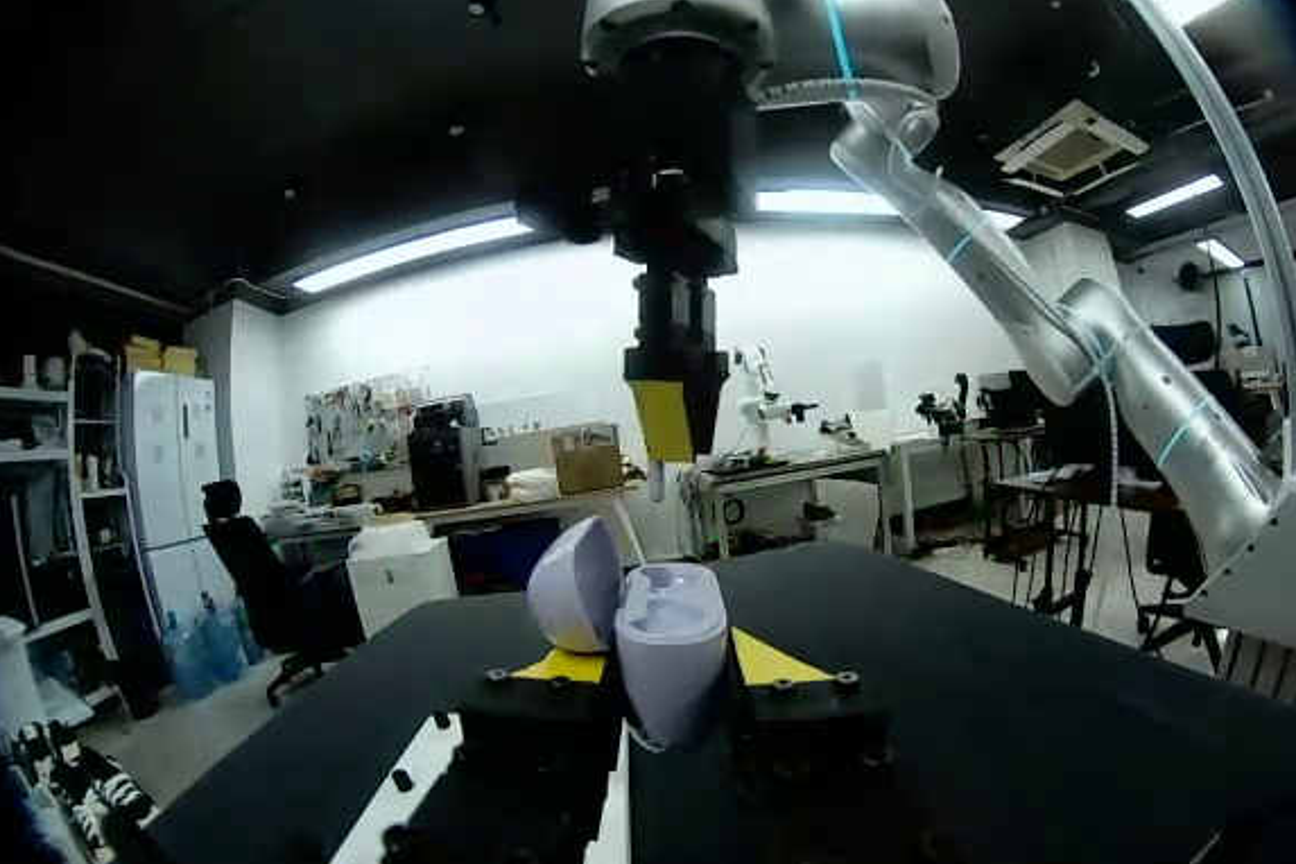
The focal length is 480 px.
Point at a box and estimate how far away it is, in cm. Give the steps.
Position in the image: (589, 455)
Endpoints: (554, 462), (619, 452)
Apparent size = √((619 − 554)² + (462 − 452)²) = 66 px
Actual size ≈ 34.7 cm
Depth = focal length × actual size ÷ apparent size = 480 × 34.7 ÷ 66 = 252.4 cm
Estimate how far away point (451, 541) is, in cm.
257.0
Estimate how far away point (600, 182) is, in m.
0.17
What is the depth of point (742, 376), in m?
3.06
